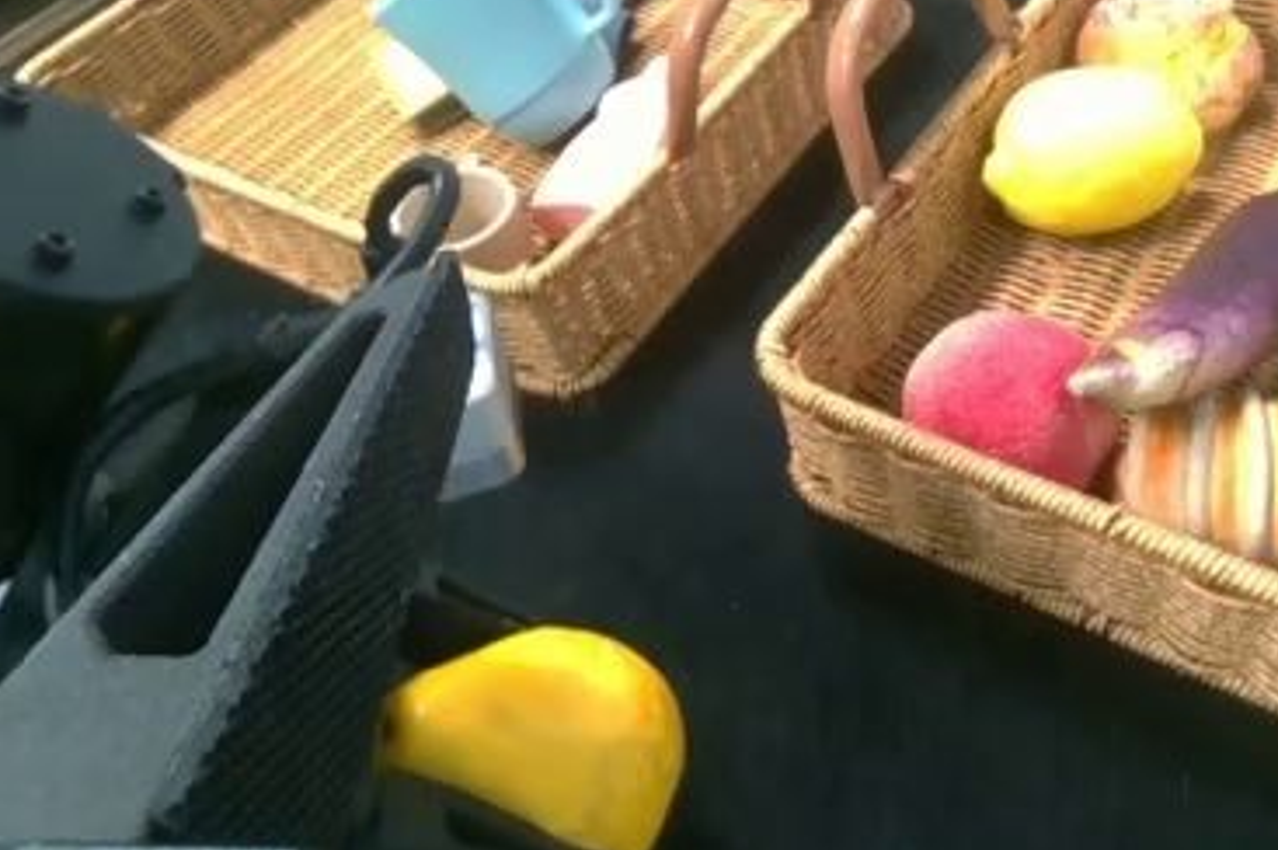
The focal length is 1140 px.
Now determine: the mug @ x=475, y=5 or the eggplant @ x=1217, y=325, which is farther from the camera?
Measured from the camera, the farther of the mug @ x=475, y=5 and the eggplant @ x=1217, y=325 is the mug.
